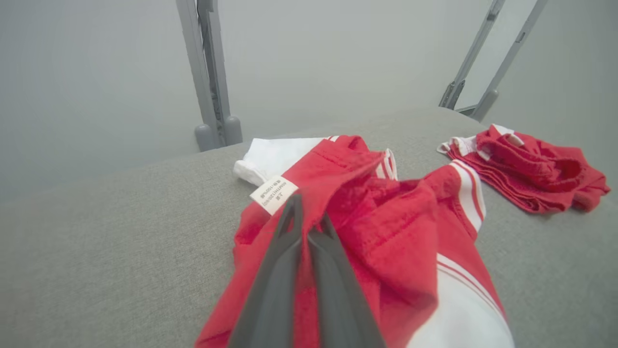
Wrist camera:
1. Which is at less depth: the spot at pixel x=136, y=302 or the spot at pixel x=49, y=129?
The spot at pixel x=136, y=302, I think.
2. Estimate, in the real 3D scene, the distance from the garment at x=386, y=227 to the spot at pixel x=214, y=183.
~7.5 inches
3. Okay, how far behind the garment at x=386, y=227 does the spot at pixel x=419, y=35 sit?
It's 24.3 inches farther away.
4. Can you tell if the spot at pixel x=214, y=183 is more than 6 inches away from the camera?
Yes.
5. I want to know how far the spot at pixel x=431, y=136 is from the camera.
About 14.9 inches.
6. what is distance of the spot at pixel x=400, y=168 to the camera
I'd estimate 11.7 inches.
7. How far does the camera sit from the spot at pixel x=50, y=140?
I'd estimate 16.6 inches.
